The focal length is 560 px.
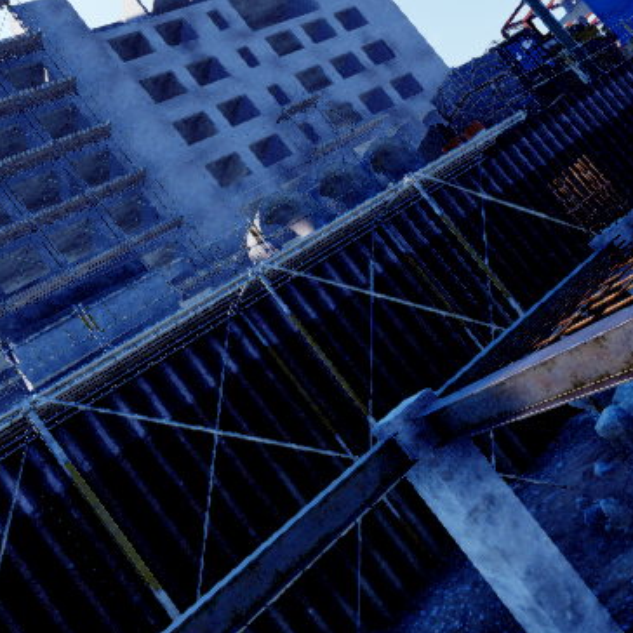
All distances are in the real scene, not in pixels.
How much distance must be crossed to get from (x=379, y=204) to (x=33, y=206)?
34946mm

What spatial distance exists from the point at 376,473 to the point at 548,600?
218 cm

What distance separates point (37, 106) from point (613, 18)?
47.2 meters

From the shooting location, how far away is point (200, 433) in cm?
958

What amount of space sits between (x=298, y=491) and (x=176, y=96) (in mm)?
39270

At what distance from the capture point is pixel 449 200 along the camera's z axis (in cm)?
1370

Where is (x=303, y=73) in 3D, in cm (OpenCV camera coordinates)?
(-121, -2050, 4945)

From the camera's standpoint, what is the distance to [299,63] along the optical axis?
48058mm

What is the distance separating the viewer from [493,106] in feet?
55.8

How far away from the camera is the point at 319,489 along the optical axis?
9810 mm

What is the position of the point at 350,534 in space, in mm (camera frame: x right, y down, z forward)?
(596, 3937, 9696)

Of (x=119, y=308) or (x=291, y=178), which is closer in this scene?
(x=119, y=308)

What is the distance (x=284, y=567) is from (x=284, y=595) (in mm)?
4494

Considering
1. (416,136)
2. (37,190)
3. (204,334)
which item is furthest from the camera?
(416,136)

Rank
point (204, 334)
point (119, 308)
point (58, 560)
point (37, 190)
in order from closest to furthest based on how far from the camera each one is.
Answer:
1. point (58, 560)
2. point (204, 334)
3. point (119, 308)
4. point (37, 190)

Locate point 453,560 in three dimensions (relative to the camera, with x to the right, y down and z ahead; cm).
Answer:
(246, 446, 982)

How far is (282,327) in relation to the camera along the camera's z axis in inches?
430

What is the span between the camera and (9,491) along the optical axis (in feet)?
26.8

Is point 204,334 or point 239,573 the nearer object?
point 239,573

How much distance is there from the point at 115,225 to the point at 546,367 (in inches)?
1419

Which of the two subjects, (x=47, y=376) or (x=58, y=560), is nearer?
(x=58, y=560)

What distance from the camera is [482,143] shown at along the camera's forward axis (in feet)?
44.7

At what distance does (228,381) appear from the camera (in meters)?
10.1
